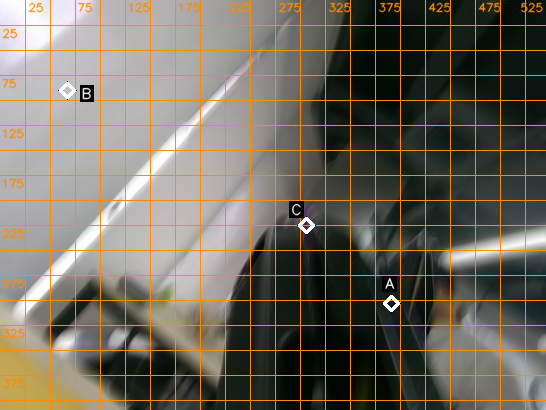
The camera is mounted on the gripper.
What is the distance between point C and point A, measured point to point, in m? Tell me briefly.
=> Just about 0.036 m.
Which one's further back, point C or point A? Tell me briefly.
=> Point C is further.
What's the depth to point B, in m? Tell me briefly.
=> The camera is 0.914 m from point B.
